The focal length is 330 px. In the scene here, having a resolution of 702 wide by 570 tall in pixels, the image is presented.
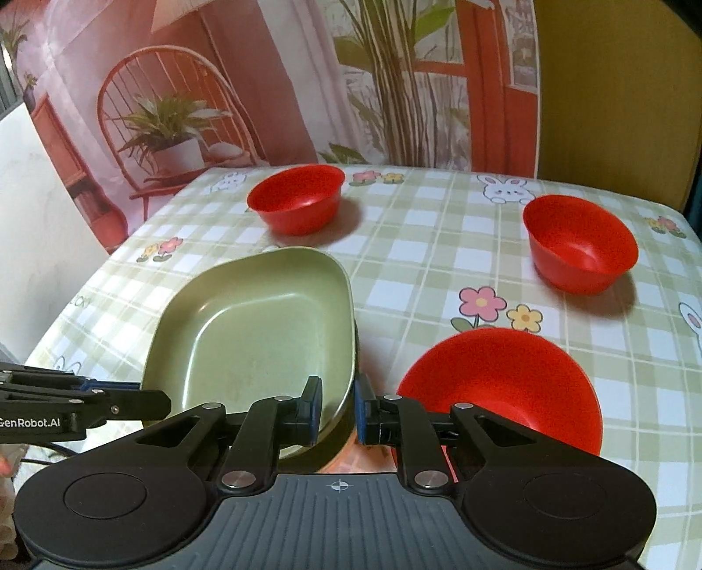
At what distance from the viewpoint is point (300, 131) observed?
551 mm

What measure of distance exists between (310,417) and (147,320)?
331 mm

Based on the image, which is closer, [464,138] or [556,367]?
[556,367]

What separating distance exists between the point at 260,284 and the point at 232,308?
27mm

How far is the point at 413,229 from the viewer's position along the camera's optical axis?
1.169 feet

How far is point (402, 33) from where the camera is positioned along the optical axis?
343 millimetres

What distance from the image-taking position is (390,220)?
374 mm

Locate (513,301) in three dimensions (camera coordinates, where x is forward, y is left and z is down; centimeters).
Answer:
(26.1, -15.1, -0.4)

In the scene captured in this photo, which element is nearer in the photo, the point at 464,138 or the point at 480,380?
the point at 480,380

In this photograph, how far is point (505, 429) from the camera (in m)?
0.073

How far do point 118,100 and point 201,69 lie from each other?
0.260 metres

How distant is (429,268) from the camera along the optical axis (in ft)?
1.011

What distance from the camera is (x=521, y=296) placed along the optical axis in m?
0.263

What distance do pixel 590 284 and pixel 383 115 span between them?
41.6cm

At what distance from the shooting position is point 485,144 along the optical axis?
434 mm

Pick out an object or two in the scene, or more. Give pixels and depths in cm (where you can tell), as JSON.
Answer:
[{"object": "plain mustard panel", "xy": [614, 88]}, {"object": "printed backdrop", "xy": [272, 88], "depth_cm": 47.9}, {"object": "top green plate", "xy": [249, 333]}]

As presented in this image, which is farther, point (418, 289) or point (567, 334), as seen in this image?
point (418, 289)

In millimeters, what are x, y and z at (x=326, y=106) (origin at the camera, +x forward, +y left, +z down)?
(490, 25, -343)
